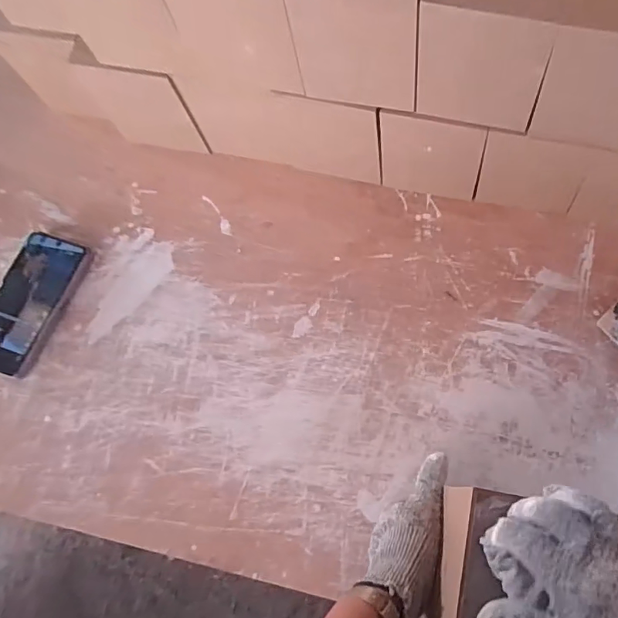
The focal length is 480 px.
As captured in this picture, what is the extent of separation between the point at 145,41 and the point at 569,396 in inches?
21.21

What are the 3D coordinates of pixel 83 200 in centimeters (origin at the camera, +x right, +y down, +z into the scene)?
(-25.8, -11.9, 66.6)

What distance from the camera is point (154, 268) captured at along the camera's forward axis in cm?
60.5

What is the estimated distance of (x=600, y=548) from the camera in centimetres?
24.2

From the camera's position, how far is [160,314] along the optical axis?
580mm

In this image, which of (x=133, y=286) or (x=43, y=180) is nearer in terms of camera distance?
(x=133, y=286)

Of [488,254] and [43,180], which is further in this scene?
[43,180]

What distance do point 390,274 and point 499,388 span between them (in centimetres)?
17.8

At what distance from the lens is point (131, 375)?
55.7 cm

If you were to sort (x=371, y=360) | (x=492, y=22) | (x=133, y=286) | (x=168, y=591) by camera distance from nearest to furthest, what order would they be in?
(x=492, y=22), (x=371, y=360), (x=133, y=286), (x=168, y=591)

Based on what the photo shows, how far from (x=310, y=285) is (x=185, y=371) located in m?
0.165

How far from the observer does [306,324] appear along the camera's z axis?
54.5cm

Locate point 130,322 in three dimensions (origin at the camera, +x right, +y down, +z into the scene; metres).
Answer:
(-0.189, 0.022, 0.583)

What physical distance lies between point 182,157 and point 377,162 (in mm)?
246

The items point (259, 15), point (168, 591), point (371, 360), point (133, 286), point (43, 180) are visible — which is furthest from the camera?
point (168, 591)

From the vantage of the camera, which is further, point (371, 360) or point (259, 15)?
point (371, 360)

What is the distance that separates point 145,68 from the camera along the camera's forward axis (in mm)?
559

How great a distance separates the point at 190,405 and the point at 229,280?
148 mm

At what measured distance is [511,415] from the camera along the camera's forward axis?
18.06 inches

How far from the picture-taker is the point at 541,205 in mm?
543

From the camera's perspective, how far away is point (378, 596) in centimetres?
33.0

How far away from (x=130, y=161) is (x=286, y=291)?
0.871ft

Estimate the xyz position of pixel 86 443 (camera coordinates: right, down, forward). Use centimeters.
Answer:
(-22.3, 14.6, 53.7)
